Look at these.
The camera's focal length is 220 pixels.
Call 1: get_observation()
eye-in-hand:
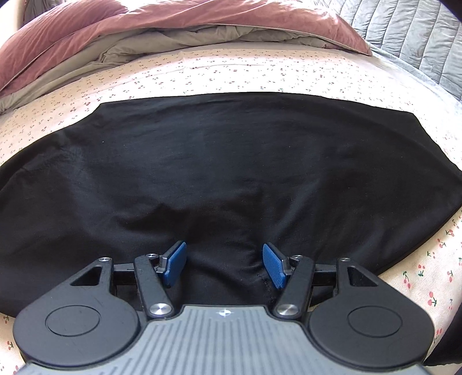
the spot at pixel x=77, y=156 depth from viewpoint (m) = 0.210
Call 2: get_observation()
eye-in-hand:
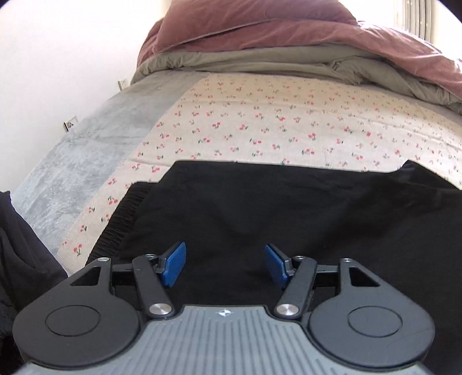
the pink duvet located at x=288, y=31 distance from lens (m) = 0.426
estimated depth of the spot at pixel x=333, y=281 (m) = 0.089
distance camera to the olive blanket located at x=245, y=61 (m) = 0.513
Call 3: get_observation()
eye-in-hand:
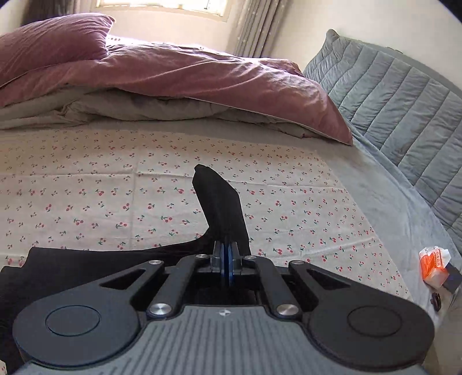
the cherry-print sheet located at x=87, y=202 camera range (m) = 0.312
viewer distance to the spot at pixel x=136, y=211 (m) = 0.330
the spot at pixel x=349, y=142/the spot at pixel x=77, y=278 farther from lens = spot at pixel x=349, y=142
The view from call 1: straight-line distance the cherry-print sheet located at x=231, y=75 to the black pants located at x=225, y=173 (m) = 0.258
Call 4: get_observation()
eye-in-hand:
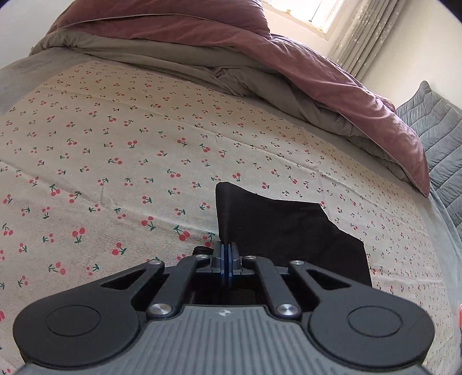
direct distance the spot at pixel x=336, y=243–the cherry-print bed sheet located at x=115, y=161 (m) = 0.295
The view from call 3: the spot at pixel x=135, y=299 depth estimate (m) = 0.068
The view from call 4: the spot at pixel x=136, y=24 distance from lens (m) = 0.400
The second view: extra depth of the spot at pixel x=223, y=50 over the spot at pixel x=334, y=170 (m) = 0.309
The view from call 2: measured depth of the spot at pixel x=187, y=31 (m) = 0.509
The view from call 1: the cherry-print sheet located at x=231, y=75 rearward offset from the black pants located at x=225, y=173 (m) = 0.157
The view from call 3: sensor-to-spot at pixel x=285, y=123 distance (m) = 0.695
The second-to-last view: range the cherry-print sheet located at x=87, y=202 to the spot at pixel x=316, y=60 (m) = 1.634
